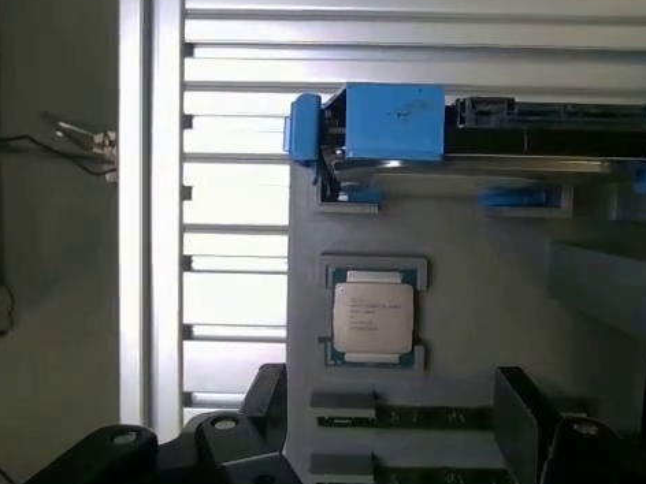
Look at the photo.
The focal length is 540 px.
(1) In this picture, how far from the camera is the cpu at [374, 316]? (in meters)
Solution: 0.285 m
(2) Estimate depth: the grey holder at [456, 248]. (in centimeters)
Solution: 29.2 cm
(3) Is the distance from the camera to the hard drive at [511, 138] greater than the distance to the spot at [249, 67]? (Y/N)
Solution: N
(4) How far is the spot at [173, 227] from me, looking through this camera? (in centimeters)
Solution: 30.9 cm
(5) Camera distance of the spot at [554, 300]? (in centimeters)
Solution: 28.7 cm
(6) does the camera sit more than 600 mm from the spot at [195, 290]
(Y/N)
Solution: N
